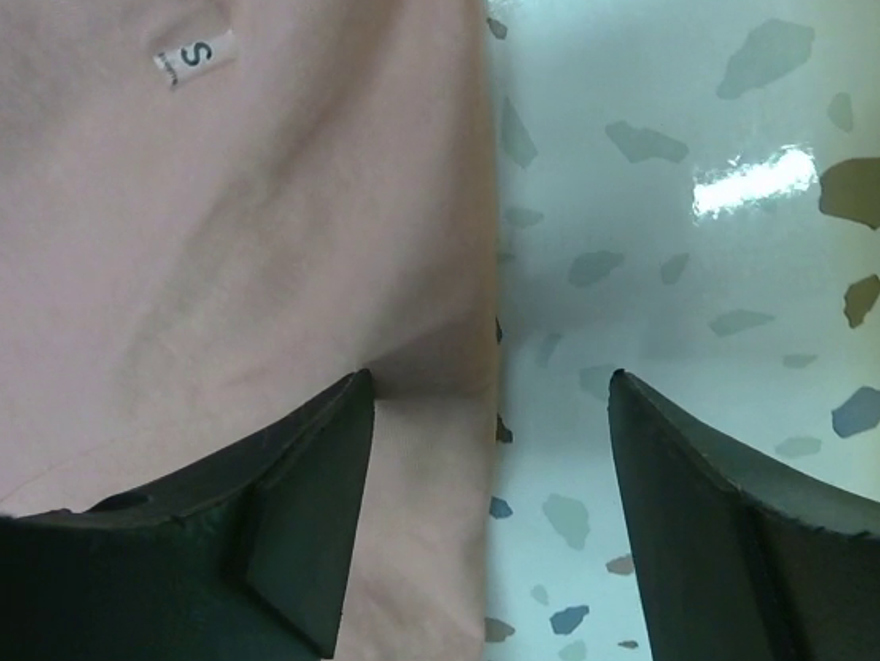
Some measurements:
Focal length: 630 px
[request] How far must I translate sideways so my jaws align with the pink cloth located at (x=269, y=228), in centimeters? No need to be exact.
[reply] 6 to the left
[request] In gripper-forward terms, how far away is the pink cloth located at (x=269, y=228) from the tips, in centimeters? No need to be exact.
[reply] 4
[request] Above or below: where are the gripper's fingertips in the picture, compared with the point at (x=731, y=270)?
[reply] below
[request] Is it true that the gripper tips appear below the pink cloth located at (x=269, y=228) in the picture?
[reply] yes
